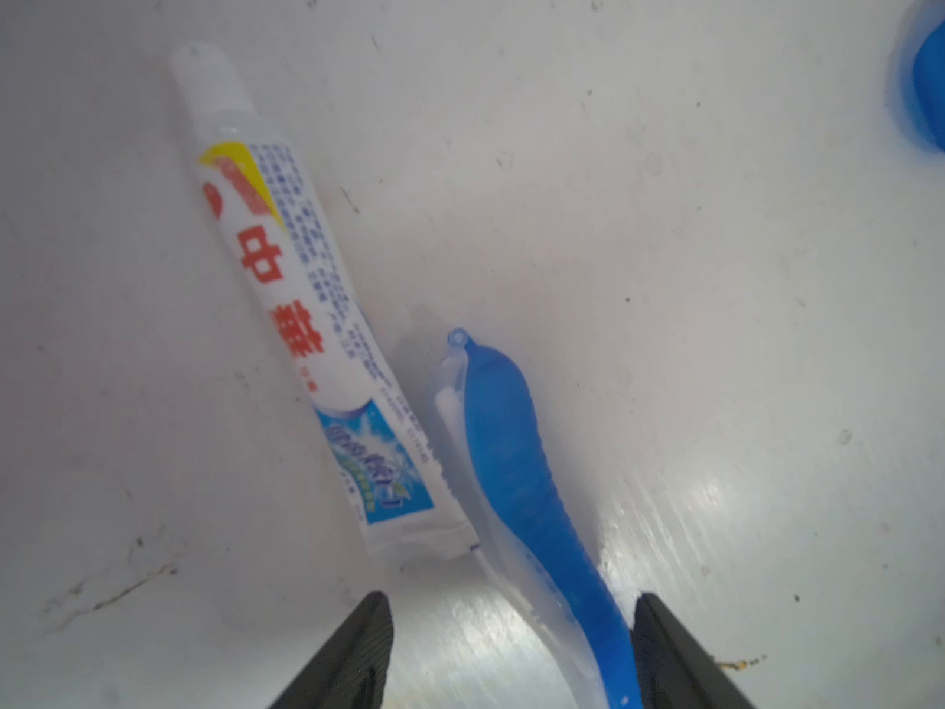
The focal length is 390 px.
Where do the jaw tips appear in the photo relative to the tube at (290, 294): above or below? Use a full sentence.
The jaw tips appear below the tube at (290, 294) in the photo.
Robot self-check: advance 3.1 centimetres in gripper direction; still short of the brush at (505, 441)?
Nope
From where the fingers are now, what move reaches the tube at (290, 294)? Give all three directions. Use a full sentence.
The fingertips will meet the tube at (290, 294) after a gripper-frame move of 4.0 centimetres to the left, 6.7 centimetres up and 1.4 centimetres forward.
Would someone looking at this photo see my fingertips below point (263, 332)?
Yep.
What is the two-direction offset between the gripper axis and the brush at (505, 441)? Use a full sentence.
To face the brush at (505, 441) head-on, the hand should translate 0.3 centimetres to the right and 3.5 centimetres up.
